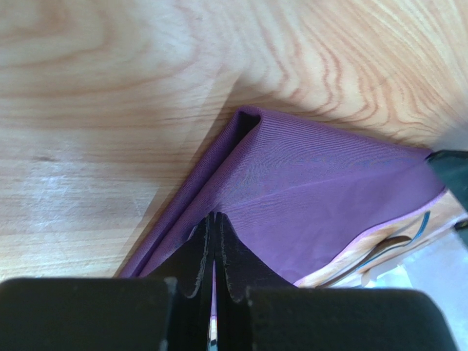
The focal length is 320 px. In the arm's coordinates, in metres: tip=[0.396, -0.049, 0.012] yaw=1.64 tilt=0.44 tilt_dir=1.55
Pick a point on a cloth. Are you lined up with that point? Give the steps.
Cloth: pixel (310, 183)
Going straight down, the gripper lands at: (211, 212)
Error right in the image ~ 0.061 m
Error up in the image ~ -0.012 m (measured in the arm's xy plane; from this camera angle, the point appears above the landing spot)
Image right, in the arm's axes = (cos(yaw), sin(yaw)) = (cos(1.64), sin(1.64)) = (-0.069, 0.998)
Image up, in the arm's axes = (-sin(yaw), cos(yaw)) = (-0.998, -0.069)
Move = error right * image right + error up * image up = 0.061 * (-0.069, 0.998) + (-0.012) * (-0.998, -0.069) = (0.008, 0.062) m
Goal = tip + move = (0.396, -0.049) + (0.008, 0.062) = (0.404, 0.013) m
Length of the move = sqrt(0.008**2 + 0.062**2) = 0.063 m
Lined up (within 0.02 m)? 0.063 >= 0.02, so no
